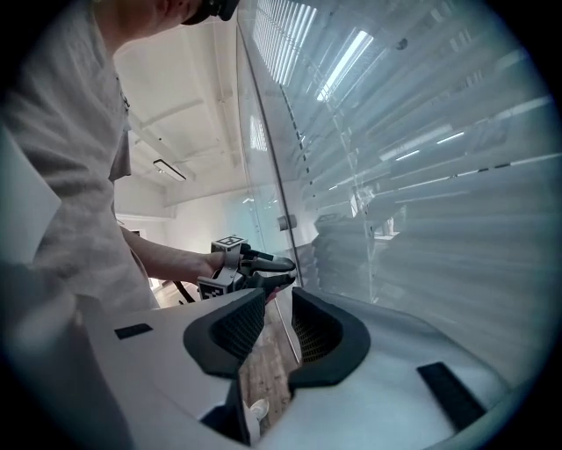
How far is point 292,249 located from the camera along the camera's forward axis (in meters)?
0.298

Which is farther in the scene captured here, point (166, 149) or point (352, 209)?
point (166, 149)

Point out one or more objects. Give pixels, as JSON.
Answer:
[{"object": "blinds", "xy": [439, 175]}, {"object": "brown wooden plank floor", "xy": [262, 377]}]

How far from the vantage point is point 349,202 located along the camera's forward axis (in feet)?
0.446

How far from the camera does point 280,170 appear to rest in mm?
281

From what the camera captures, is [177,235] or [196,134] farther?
[177,235]

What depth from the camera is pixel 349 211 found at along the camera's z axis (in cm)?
13.9

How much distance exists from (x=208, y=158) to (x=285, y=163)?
458.1 cm

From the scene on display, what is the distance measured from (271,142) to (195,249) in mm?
4933

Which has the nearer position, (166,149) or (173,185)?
(166,149)

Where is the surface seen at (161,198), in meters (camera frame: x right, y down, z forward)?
(-4.327, -0.972, 3.889)

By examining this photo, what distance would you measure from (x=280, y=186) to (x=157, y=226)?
213.15 inches

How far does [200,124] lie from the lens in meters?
2.266

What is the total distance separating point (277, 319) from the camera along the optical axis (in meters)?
1.557

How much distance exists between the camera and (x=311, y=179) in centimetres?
20.2

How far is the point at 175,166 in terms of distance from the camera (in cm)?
310.7

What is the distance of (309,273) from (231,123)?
11.875ft

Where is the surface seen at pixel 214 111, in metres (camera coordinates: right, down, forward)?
(-1.224, -2.167, 1.928)
